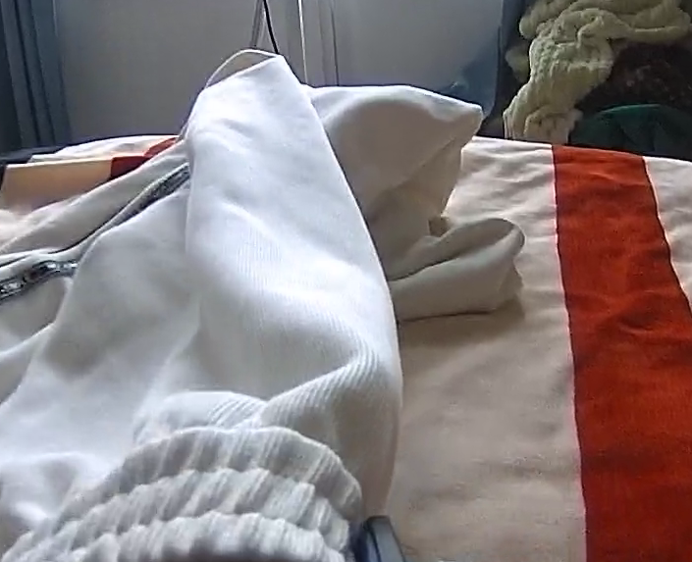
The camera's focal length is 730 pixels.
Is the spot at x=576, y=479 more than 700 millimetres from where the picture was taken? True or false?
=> false
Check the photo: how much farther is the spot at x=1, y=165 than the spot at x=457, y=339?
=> 300 millimetres behind.
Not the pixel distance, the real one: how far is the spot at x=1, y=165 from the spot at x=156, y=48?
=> approx 1227 millimetres
